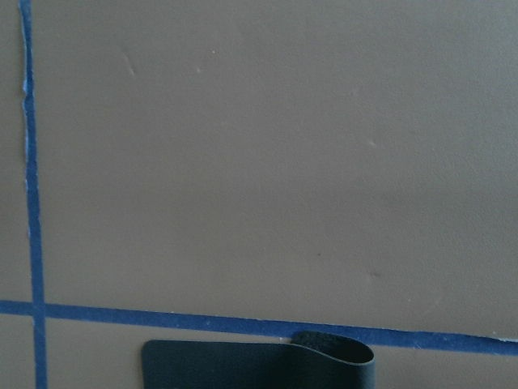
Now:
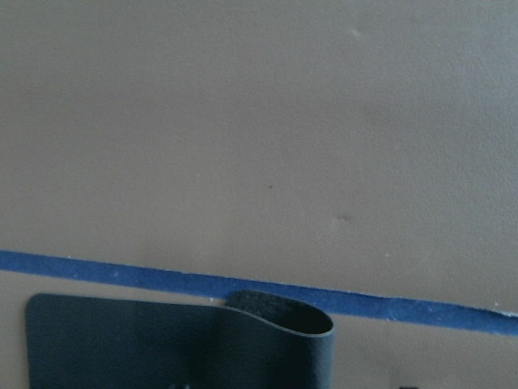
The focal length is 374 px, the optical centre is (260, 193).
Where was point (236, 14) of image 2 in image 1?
[285, 134]
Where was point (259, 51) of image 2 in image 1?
[303, 159]
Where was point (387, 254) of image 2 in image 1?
[409, 300]
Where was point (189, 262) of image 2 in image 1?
[262, 311]
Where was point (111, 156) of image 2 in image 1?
[200, 238]
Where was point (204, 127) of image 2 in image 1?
[267, 214]
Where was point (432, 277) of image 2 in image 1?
[444, 315]
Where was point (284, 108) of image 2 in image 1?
[324, 198]
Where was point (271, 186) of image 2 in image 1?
[319, 254]
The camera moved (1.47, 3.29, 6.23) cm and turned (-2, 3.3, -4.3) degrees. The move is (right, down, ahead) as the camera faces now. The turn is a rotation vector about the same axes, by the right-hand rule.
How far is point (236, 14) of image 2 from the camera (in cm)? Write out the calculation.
Match in image 1: (285, 134)
Lens distortion: small
Corrected for the turn = (285, 134) rotated by (2, -3.3, 4.3) degrees = (268, 122)
Disparity in y = 122 - 14 = 108 px
Pixels from centre = 122 - 193 = -71 px
Depth = (focal length * move down - pixels from centre * move ahead) / disparity = (374 * 3.29 - (-71) * 6.23) / 108 = (1230.46 - (-442.33)) / 108 = 1672.79 / 108 = 15.5 cm
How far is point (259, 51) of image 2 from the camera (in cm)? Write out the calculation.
Match in image 1: (303, 159)
Lens distortion: small
Corrected for the turn = (303, 159) rotated by (2, -3.3, 4.3) degrees = (284, 149)
Disparity in y = 149 - 51 = 98 px
Pixels from centre = 149 - 193 = -44 px
Depth = (focal length * move down - pixels from centre * move ahead) / disparity = (374 * 3.29 - (-44) * 6.23) / 98 = (1230.46 - (-274.12)) / 98 = 1504.58 / 98 = 15.4 cm
